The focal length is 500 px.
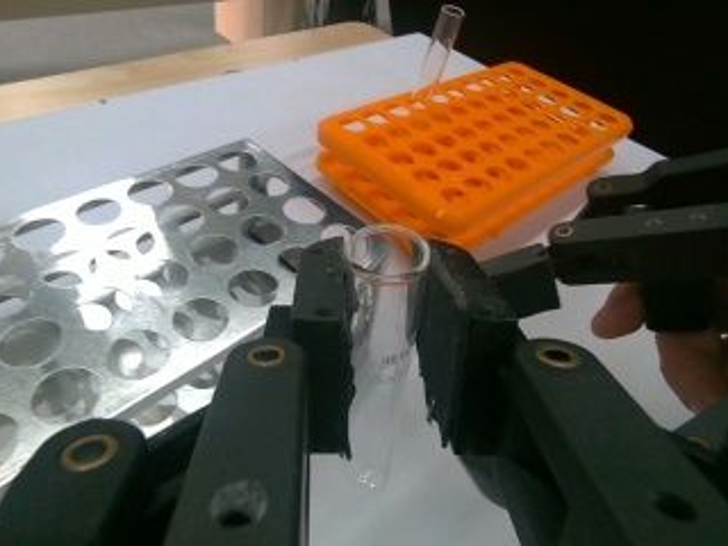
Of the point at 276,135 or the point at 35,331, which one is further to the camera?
the point at 276,135

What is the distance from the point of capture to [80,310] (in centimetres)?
15.8

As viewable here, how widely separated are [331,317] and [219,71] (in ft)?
1.619

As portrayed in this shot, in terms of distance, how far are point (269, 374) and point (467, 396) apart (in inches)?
1.35

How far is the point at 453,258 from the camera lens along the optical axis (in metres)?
0.101

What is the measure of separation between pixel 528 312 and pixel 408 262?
81 millimetres

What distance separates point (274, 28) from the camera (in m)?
1.758

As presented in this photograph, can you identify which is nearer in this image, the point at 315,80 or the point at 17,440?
the point at 17,440

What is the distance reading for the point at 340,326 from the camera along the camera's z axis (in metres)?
0.080

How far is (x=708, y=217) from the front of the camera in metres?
0.141

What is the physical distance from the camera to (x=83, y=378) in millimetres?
143

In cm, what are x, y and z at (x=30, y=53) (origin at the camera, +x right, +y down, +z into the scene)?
(-127.6, -84.2, 179.1)

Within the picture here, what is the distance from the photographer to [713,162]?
5.77 inches

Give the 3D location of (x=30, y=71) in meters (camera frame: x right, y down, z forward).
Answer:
(-1.208, -0.731, 1.697)

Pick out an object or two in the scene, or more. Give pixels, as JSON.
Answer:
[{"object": "clear glass test tube", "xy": [385, 342]}]

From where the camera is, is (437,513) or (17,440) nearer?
(17,440)

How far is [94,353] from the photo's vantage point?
5.85 inches

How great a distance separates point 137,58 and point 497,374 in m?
2.234
